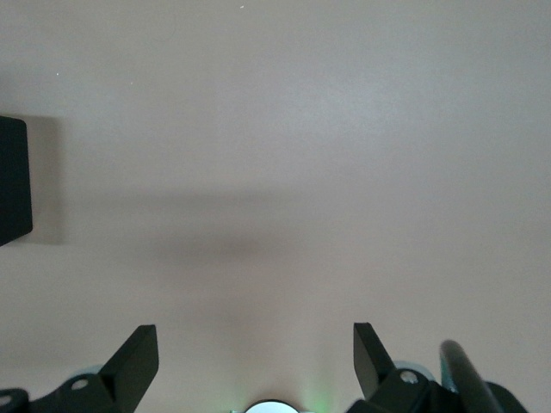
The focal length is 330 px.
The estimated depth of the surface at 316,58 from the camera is 58.7 cm.
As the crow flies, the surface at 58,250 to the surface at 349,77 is 67.0 cm.
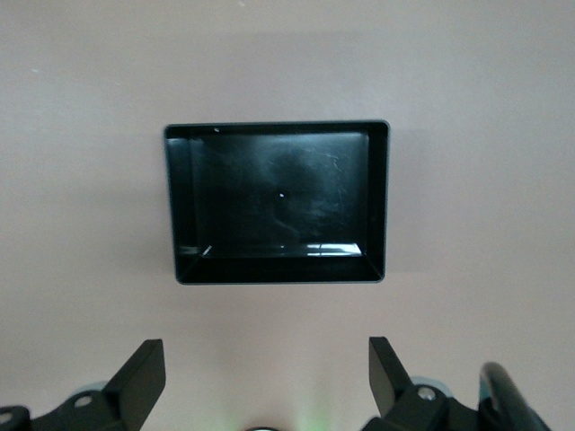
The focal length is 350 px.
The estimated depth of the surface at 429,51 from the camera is 55.1 cm.
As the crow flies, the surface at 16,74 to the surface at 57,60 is 7.5 cm.
